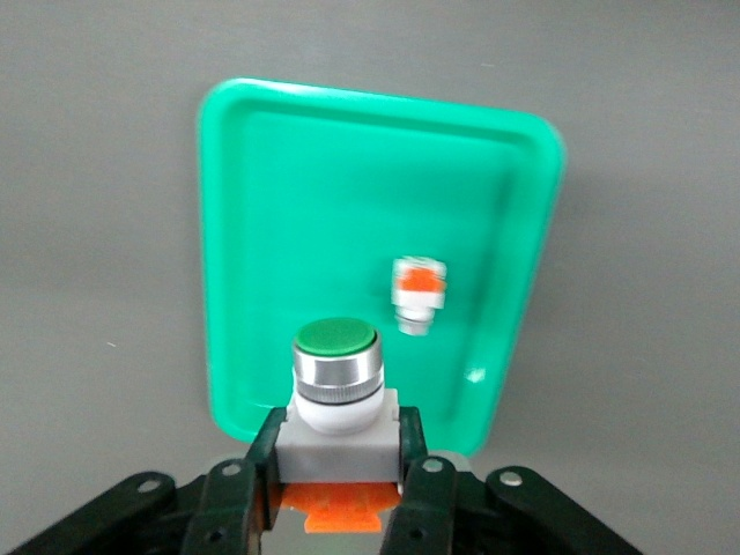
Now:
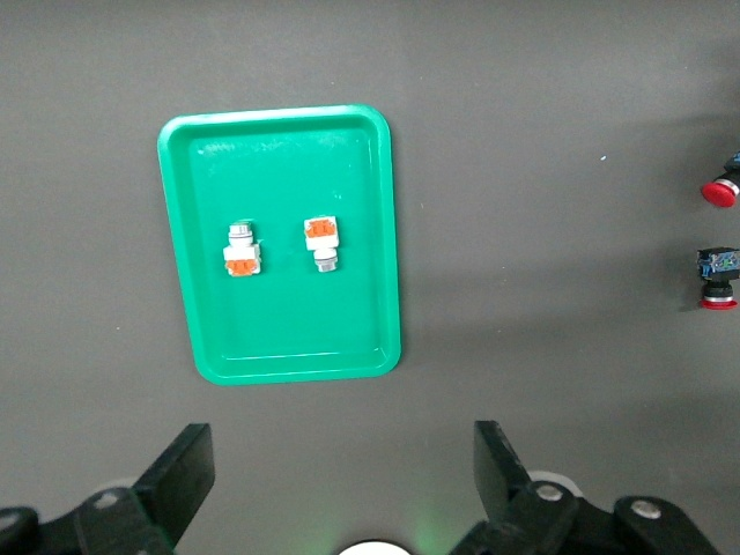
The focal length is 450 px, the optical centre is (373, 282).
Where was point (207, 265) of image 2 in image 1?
[246, 289]
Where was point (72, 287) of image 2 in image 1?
[53, 281]
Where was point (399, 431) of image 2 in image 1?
hidden
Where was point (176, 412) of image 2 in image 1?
[177, 446]
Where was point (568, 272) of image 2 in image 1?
[719, 381]
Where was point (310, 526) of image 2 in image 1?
out of view
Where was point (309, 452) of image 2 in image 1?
hidden
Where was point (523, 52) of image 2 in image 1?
out of view
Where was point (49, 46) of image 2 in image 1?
out of view
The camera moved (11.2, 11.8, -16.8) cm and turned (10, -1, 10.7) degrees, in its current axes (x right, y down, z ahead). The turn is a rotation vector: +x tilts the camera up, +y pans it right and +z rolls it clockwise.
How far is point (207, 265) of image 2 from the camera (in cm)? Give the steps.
In image 1: (246, 289)
Lens distortion: small
Corrected for the turn = (246, 289) rotated by (-10, 1, -10.7) degrees = (263, 391)
Disparity in y = 391 − 265 = 126 px
Pixels from centre = 391 − 282 = 109 px
Depth = (focal length × move down − pixels from centre × move ahead) ÷ disparity = (450 × 11.8 − 109 × (-16.8)) ÷ 126 = (5310 − (-1831.2)) ÷ 126 = 7141.2 ÷ 126 = 56.7 cm
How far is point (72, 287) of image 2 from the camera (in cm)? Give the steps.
In image 1: (53, 281)
Lens distortion: small
Corrected for the turn = (53, 281) rotated by (-10, 1, -10.7) degrees = (69, 420)
Disparity in y = 420 − 287 = 133 px
Pixels from centre = 420 − 282 = 138 px
Depth = (focal length × move down − pixels from centre × move ahead) ÷ disparity = (450 × 11.8 − 138 × (-16.8)) ÷ 133 = (5310 − (-2318.4)) ÷ 133 = 7628.4 ÷ 133 = 57.4 cm
